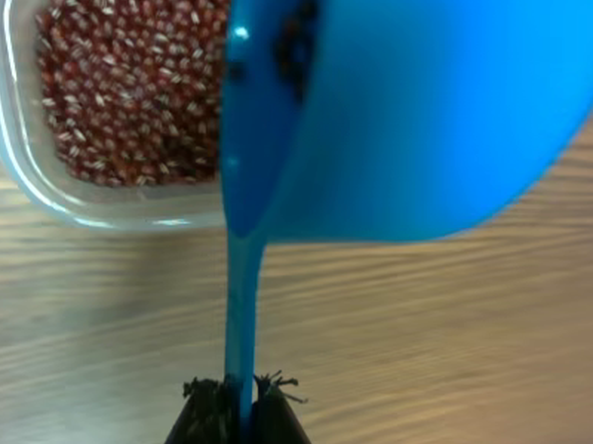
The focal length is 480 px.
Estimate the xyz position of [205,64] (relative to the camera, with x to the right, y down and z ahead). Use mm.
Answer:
(-44, -76, 228)

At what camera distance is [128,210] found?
0.609ft

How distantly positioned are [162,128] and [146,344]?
0.124m

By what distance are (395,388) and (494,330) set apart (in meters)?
0.084

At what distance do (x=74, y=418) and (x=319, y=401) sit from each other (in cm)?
15.0

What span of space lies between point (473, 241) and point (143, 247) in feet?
0.704

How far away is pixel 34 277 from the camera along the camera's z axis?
0.786 ft

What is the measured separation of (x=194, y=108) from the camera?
0.755 ft

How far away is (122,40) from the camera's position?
211mm

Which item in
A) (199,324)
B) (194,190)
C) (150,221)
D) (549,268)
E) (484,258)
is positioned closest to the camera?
(150,221)

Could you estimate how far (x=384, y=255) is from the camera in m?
0.310

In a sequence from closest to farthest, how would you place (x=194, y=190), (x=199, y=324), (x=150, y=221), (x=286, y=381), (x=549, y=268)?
(x=150, y=221) → (x=194, y=190) → (x=199, y=324) → (x=286, y=381) → (x=549, y=268)

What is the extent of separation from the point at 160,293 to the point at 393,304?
0.150 meters

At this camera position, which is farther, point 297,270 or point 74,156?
point 297,270

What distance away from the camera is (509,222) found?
13.38 inches

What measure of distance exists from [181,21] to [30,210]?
0.397 ft

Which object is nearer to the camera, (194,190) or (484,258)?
(194,190)

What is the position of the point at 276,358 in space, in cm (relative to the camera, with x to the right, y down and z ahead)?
(-1.3, 8.5, 29.6)

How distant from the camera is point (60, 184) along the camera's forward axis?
0.177 m

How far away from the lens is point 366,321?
1.032ft

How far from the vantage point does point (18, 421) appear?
248 mm

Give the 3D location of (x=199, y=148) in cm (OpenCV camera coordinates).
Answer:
(-4.8, -3.6, 23.3)

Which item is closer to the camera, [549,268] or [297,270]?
[297,270]
